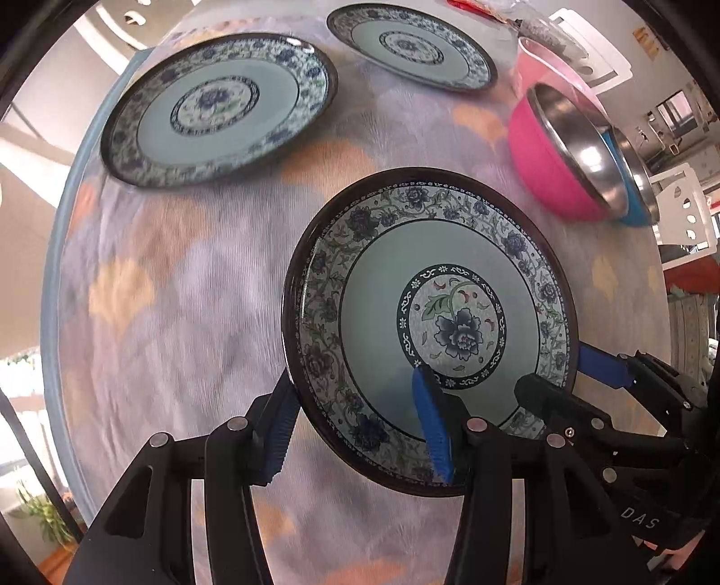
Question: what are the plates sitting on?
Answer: They're on a table covered with a patterned cloth.

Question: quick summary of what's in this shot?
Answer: Black gripper fingers reach over a table set with three floral-patterned plates and some colorful bowls, with white chairs around it.

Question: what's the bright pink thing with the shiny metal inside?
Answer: It's a bowl.

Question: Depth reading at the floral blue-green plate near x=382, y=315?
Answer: It's about 15 centimeters away.

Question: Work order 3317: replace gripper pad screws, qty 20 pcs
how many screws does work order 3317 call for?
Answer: It calls for 20 pcs.

